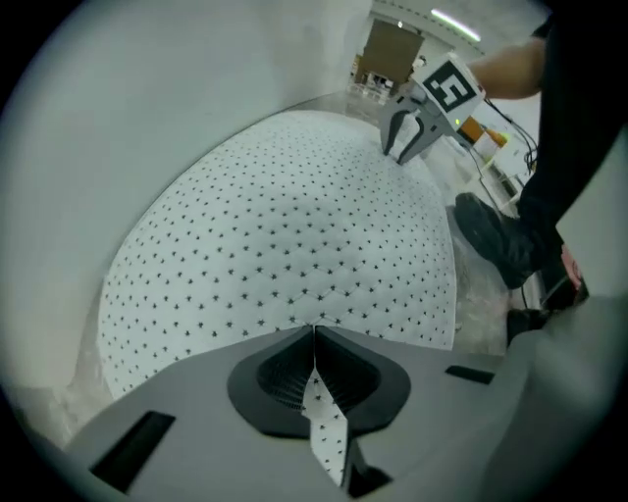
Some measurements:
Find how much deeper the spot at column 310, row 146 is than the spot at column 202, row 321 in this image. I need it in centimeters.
approx. 11 cm

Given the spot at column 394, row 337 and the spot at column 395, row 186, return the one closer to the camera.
the spot at column 394, row 337

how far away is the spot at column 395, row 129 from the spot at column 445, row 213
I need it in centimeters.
approx. 17 cm

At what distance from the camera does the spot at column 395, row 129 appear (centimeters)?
approx. 19 cm

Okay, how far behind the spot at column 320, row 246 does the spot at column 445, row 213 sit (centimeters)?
approx. 7 cm

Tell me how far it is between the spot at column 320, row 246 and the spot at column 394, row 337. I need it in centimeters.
approx. 11 cm

